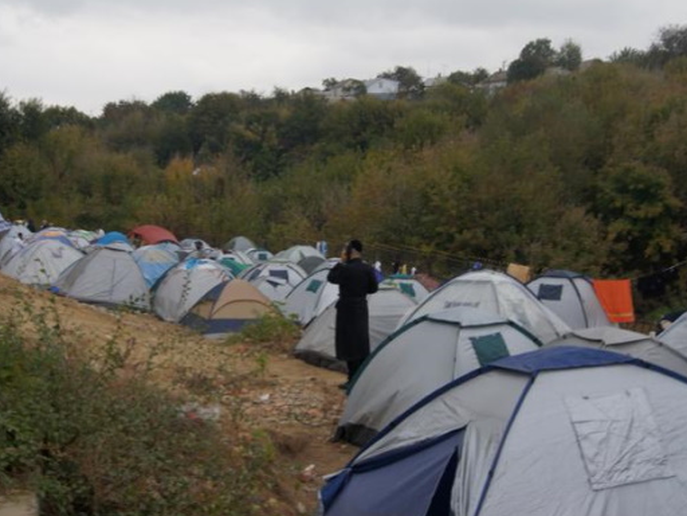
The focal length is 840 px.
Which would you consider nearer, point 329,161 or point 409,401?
point 409,401

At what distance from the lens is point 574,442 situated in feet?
16.8

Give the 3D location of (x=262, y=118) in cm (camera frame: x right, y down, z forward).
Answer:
(-541, -926, 5614)

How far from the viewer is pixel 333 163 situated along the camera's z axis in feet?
132

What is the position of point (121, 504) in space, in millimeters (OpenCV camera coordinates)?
(-1188, 1317, 4496)

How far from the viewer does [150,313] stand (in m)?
17.6

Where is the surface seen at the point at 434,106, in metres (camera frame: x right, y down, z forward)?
(4.76, -7.93, 44.22)

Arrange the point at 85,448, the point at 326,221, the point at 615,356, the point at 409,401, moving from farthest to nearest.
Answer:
the point at 326,221, the point at 409,401, the point at 615,356, the point at 85,448

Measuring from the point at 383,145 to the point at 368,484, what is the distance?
120 feet

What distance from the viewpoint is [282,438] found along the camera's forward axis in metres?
8.30

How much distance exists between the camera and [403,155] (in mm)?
33269

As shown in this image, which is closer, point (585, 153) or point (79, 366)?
point (79, 366)

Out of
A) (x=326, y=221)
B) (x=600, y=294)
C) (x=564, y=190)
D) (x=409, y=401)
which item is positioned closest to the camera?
(x=409, y=401)

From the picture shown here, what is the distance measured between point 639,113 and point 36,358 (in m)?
23.4

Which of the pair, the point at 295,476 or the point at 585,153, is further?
the point at 585,153

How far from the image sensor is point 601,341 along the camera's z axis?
8.41m

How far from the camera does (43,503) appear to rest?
435cm

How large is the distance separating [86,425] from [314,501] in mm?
2657

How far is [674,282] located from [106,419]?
62.7 feet

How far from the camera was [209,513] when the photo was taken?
15.4ft

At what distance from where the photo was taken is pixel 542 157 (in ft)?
79.0

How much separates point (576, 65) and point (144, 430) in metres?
60.5

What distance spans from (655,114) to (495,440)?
21761 mm
